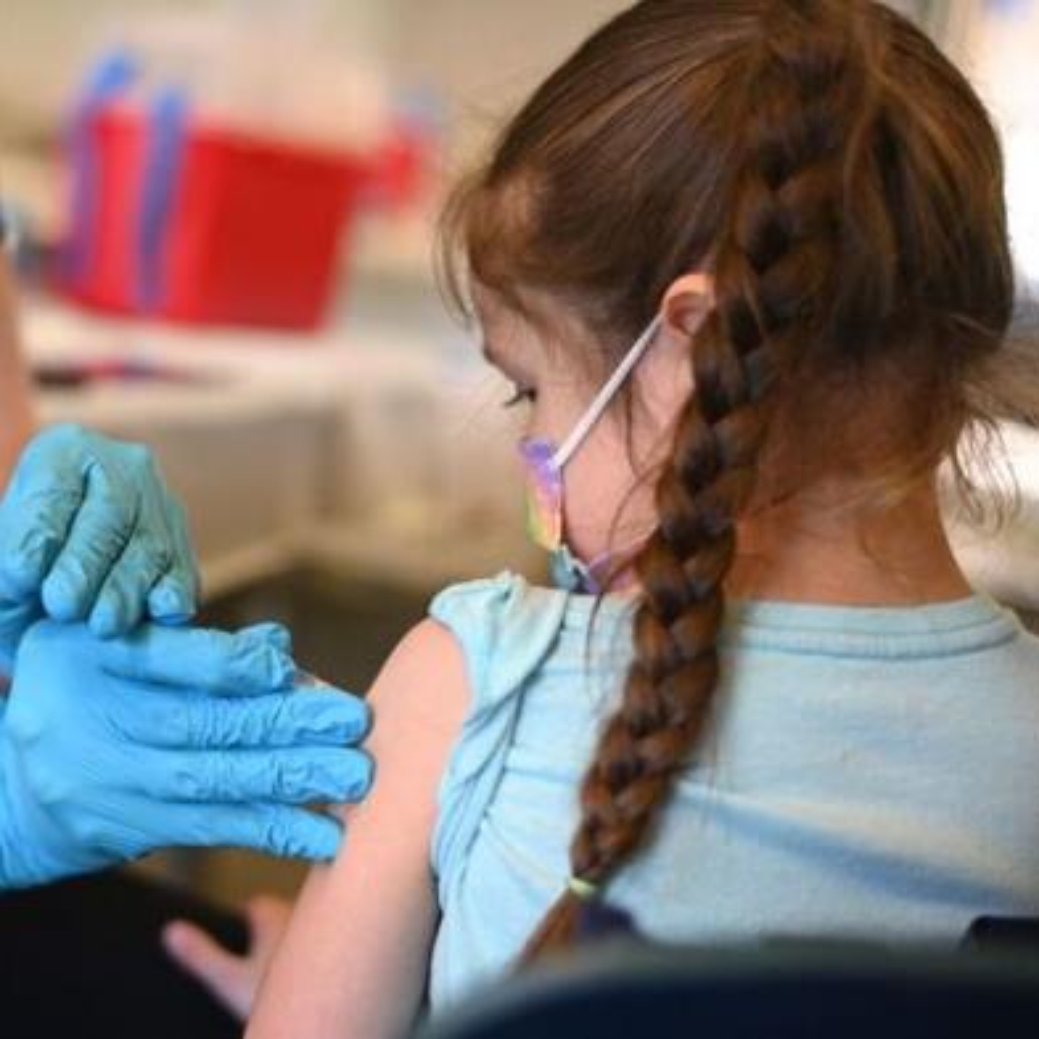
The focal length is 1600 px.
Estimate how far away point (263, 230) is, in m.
2.05
